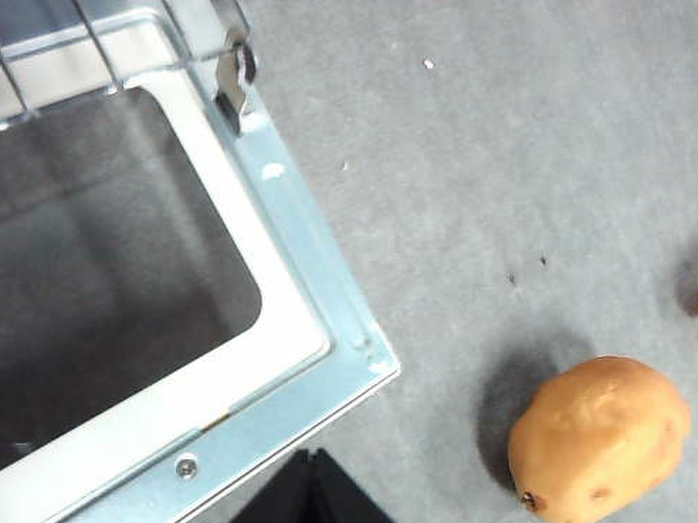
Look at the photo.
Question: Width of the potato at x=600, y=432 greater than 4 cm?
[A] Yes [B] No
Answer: [A]

